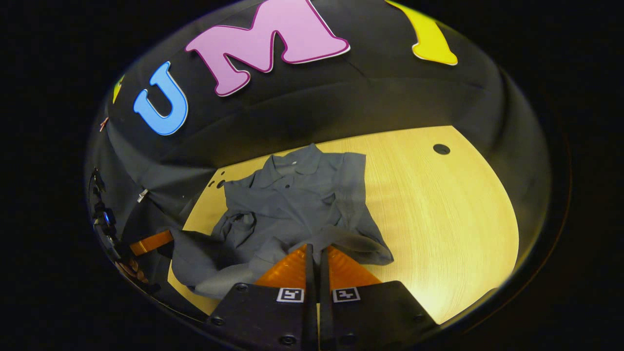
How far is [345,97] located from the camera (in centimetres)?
37.8

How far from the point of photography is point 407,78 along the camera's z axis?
0.936 feet

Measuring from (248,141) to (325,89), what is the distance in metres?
0.35

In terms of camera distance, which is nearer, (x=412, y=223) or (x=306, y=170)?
(x=412, y=223)

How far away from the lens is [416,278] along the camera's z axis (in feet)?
0.60

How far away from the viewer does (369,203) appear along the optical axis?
1.134 ft

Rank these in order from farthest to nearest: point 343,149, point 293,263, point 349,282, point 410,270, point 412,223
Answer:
1. point 343,149
2. point 412,223
3. point 410,270
4. point 293,263
5. point 349,282

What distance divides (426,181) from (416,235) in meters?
0.17

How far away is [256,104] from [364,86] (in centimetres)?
30.8

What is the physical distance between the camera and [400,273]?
206 millimetres

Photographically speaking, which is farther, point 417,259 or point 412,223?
point 412,223

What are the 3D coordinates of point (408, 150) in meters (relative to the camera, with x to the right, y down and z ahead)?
(0.298, -0.103, 0.421)

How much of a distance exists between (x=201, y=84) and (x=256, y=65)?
185 millimetres

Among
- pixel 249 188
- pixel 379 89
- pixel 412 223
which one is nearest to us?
pixel 412 223

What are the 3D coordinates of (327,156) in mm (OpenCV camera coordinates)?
(48, -86, 504)

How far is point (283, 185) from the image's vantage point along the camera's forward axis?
1.582 feet

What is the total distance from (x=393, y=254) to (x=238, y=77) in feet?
1.91

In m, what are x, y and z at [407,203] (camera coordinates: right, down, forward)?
(0.216, 0.061, 0.308)

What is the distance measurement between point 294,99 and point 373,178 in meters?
0.33

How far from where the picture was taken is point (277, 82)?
12.82 inches

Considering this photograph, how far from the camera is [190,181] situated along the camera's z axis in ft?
2.26

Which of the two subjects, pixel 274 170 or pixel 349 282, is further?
pixel 274 170

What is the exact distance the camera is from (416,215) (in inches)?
11.01
